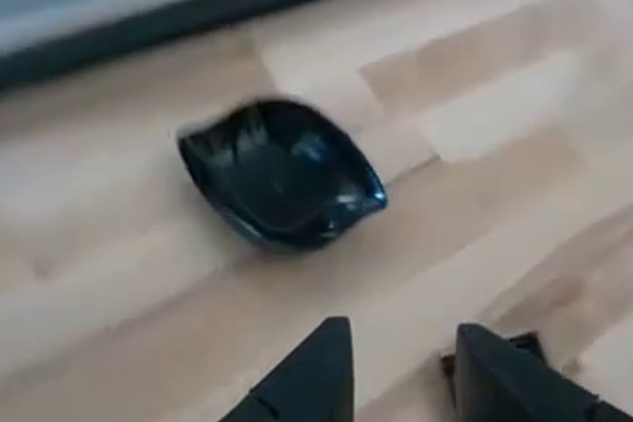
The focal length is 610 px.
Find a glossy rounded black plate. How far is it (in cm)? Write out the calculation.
Position in the image: (281, 170)
Endpoints: (239, 107), (327, 241)
Span in the image = √((327 − 239)² + (241 − 107)²) = 160 px
Physical span ≈ 8.6 cm
Depth = focal length × physical span ÷ span in the image = 610 × 8.6 ÷ 160 = 32.8 cm
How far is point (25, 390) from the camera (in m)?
0.271
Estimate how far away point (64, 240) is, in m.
0.299
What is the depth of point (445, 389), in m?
0.327
